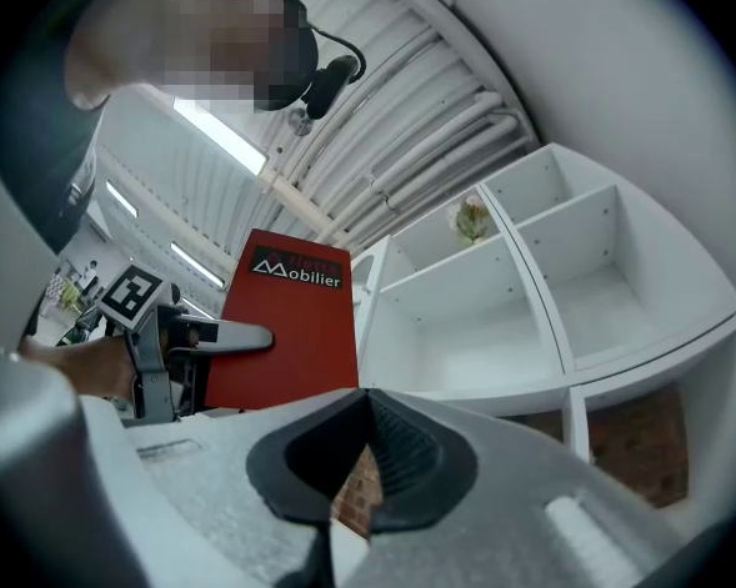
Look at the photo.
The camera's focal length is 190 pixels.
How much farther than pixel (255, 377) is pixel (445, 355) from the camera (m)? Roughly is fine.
I'd say 0.39 meters.
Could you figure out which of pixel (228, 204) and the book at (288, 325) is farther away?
Pixel (228, 204) is further away.
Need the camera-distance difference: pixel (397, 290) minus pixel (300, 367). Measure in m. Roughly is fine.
Around 0.37 meters deeper.
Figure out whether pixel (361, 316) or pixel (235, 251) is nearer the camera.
Looks like pixel (361, 316).
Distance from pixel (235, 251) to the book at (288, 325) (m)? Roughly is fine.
Estimated: 3.42 meters.
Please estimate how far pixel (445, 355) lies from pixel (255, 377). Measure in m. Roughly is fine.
They're about 0.54 meters apart.
